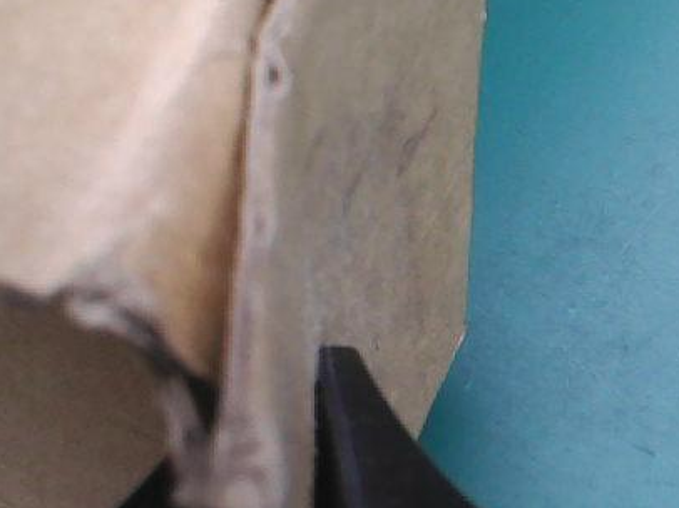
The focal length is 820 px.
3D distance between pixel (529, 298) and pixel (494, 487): 6 centimeters.
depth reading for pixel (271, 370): 9 centimeters.
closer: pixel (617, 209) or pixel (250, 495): Pixel (250, 495).
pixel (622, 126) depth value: 31 centimeters.
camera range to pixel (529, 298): 29 centimeters.
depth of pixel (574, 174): 30 centimeters.
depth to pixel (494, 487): 27 centimeters.
